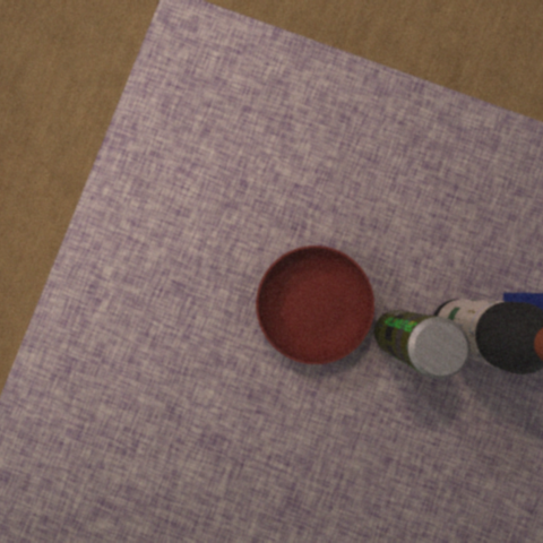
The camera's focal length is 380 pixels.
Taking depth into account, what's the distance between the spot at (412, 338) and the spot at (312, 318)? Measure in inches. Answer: 5.7
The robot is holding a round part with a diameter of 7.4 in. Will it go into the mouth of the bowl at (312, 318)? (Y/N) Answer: N.
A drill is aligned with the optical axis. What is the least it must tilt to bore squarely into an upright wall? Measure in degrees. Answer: 86
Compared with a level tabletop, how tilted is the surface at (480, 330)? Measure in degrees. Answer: 89
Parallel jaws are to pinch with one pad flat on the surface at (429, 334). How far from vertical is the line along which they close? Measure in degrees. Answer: 0
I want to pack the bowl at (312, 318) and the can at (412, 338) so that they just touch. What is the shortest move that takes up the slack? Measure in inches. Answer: 0.5
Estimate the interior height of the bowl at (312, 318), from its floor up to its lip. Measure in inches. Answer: 1.3
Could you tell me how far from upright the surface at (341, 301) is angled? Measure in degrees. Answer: 88
